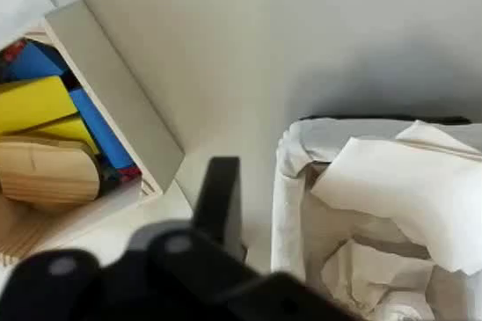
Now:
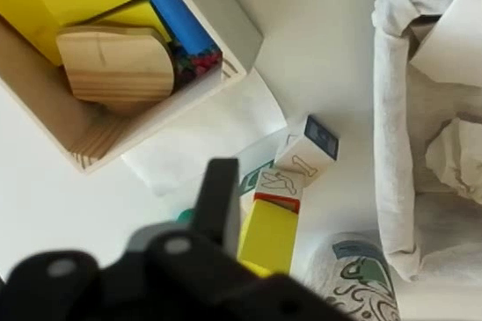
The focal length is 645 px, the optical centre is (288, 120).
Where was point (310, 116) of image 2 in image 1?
hidden
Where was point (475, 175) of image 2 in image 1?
[364, 292]
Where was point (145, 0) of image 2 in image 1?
[78, 117]
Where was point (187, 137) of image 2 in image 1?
[109, 238]
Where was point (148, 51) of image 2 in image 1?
[76, 162]
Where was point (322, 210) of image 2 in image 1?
hidden
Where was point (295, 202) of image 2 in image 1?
hidden
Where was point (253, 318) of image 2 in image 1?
on the gripper
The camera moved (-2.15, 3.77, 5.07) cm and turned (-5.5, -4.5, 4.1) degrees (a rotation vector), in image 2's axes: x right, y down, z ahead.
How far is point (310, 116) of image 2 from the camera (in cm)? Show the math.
Same point in image 1: hidden, so can't triangulate
Depth ≈ 43.9 cm
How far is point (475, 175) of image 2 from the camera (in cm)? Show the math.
Same point in image 1: (364, 292)
Lens distortion: small
Without the rotation = (364, 292) rotated by (5.5, 4.5, -4.1) degrees = (424, 221)
Disparity in x = 424 - 475 = -51 px
Pixels from centre = 424 - 288 = 136 px
Depth = (focal length × move right - pixels from centre × move ahead) / disparity = (645 × (-2.15) - 136 × 5.07) / (-51) = (-1386.75 - 689.52) / (-51) = -2076.27 / (-51) = 40.7 cm
